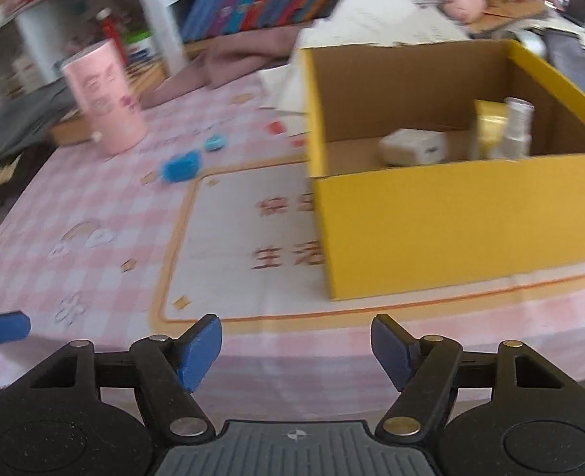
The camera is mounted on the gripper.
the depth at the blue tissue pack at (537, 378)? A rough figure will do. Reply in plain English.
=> This photo doesn't show any blue tissue pack.
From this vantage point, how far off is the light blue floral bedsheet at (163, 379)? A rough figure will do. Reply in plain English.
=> This image doesn't seem to have a light blue floral bedsheet in it.
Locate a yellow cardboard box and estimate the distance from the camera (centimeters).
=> (461, 222), 21 cm
